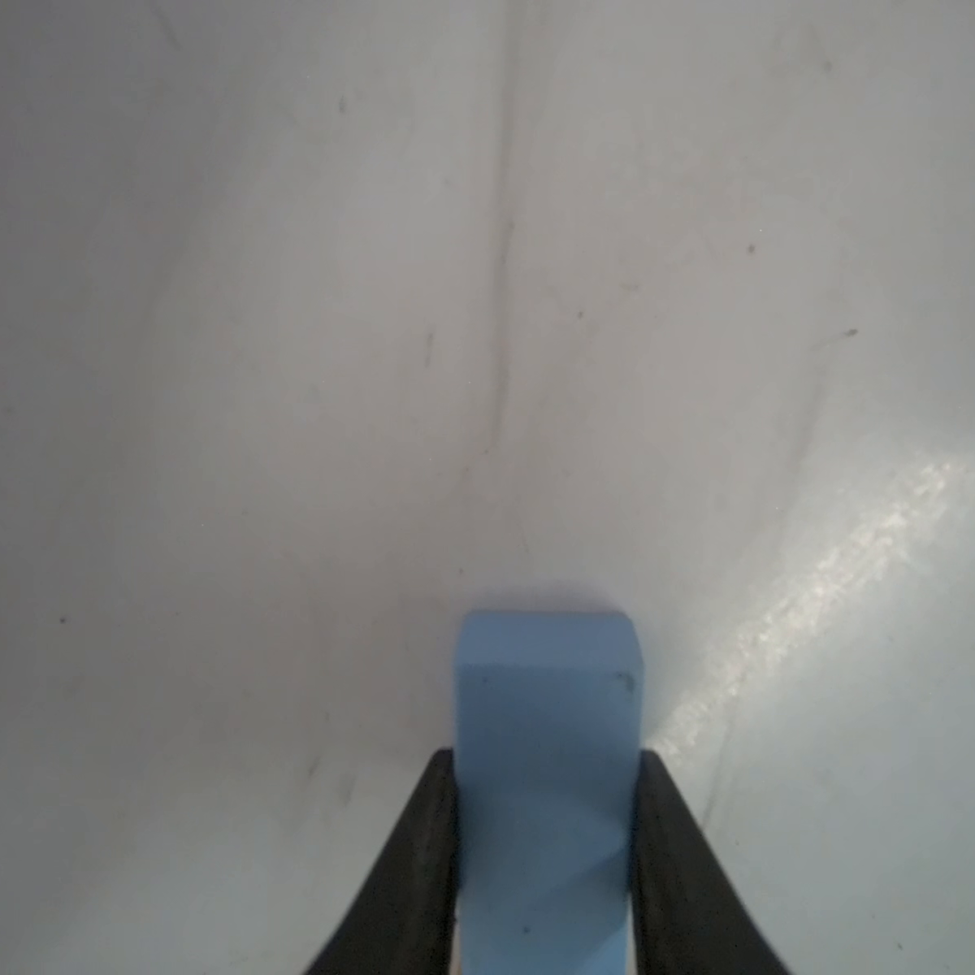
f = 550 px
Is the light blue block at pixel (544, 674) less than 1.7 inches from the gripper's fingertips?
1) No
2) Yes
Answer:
2
